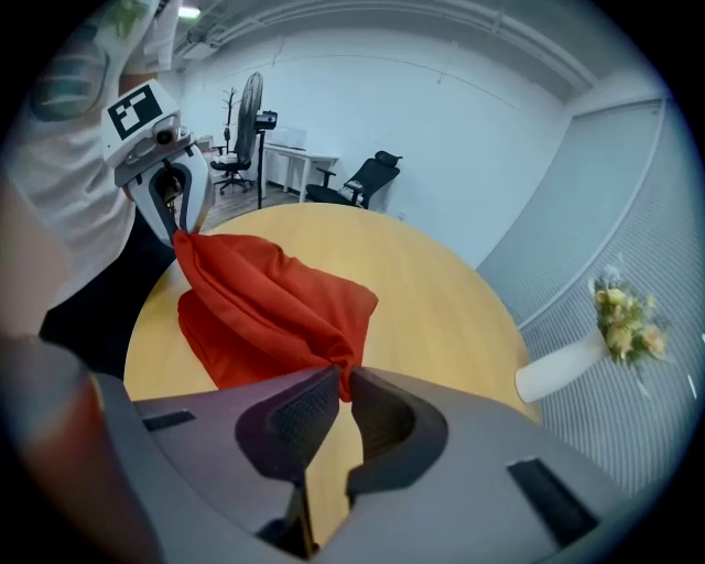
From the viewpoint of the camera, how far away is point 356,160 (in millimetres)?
1820

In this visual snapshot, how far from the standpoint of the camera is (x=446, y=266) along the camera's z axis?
0.54m

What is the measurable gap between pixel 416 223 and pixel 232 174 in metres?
2.92

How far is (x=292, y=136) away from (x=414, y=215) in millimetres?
1813

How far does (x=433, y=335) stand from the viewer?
30.8cm

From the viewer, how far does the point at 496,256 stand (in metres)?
1.38

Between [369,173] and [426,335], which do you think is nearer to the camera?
[426,335]

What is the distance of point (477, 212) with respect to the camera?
4.717 ft

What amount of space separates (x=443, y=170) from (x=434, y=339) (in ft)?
6.38

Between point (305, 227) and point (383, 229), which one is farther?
point (383, 229)

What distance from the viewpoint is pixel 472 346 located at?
1.035 feet

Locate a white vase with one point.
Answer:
(555, 375)

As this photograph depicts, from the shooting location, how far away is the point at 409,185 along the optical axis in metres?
1.71

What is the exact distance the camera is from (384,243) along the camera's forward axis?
19.64 inches

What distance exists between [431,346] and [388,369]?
0.11 meters

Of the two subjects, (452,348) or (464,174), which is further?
(464,174)

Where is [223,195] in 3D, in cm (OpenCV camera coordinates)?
(-191.6, -136.5, 201.4)

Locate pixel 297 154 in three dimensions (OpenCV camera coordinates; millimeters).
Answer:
(-569, -1481, 1571)
